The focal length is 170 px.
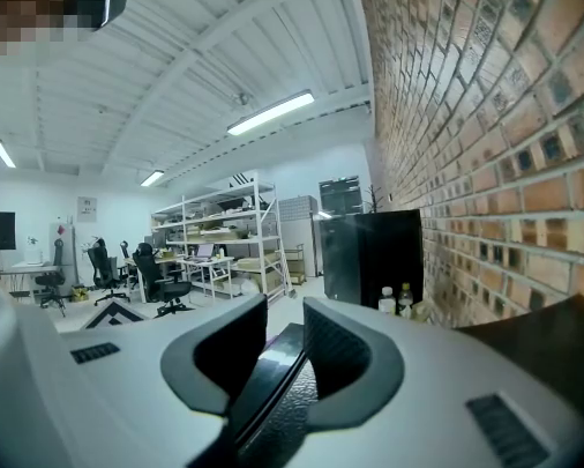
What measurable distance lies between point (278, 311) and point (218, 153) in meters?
3.053

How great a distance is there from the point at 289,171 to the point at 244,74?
2646mm

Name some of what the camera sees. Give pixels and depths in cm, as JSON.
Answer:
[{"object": "tall black cabinet", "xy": [372, 253], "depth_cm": 68.8}]

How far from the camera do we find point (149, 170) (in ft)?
10.911

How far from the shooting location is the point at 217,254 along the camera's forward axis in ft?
9.361

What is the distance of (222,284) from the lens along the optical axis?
2.936 meters

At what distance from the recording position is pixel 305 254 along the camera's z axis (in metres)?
3.772

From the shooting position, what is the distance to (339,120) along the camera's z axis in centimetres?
237.5

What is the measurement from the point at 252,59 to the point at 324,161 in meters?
2.760

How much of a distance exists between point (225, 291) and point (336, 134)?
10.607 ft

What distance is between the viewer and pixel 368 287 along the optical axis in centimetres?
68.8

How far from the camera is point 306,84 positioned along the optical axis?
174.7 cm

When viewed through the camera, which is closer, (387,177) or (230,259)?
(387,177)

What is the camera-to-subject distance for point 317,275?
12.552 ft

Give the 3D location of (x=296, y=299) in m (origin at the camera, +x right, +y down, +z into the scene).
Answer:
(0.070, 1.056, 2.746)

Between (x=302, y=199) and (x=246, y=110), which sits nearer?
(x=246, y=110)

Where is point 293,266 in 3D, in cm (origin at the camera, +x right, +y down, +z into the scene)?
(3.9, 69.5, 373.5)

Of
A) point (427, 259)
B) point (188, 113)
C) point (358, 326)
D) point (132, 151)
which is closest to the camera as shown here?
point (358, 326)
